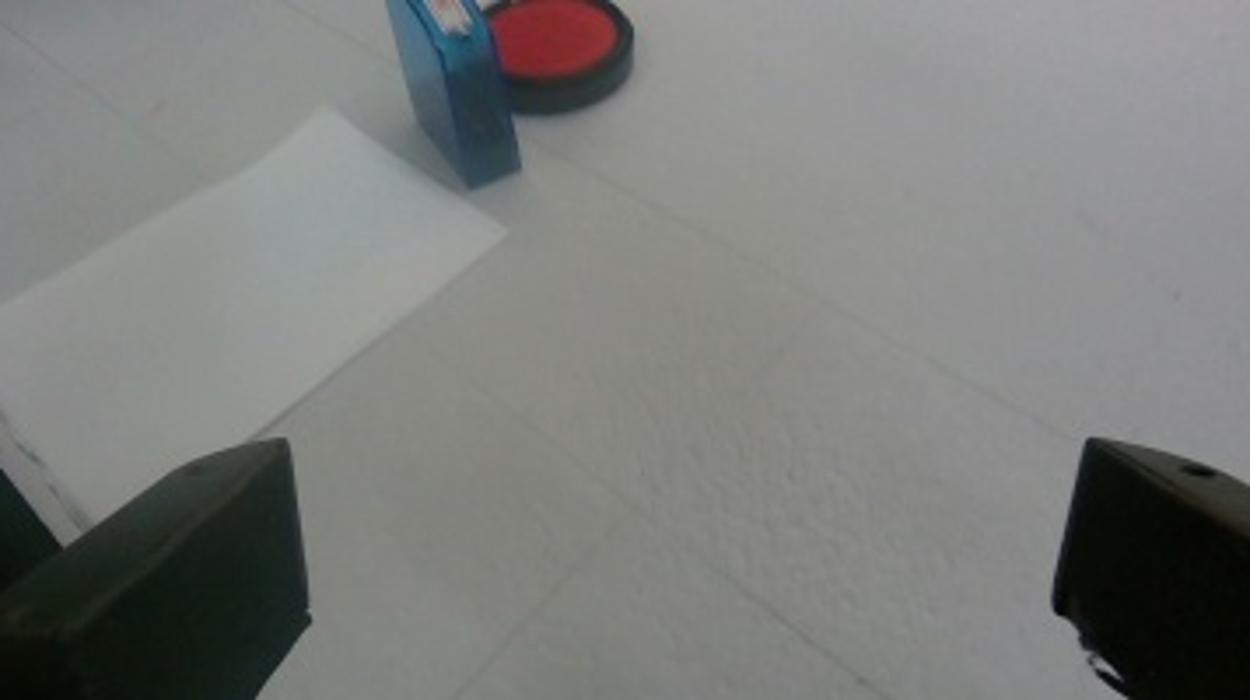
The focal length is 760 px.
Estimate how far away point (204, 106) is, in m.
0.31
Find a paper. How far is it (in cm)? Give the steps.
Location: (159, 351)
Edges: (20, 435), (433, 185)
Span in the image = √((433 - 20)² + (435 - 185)²) = 483 px
Actual span ≈ 15.1 cm
Depth = focal length · actual span / span in the image = 760 · 15.1 / 483 = 23.8 cm
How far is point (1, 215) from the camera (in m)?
0.28
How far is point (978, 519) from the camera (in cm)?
19.6
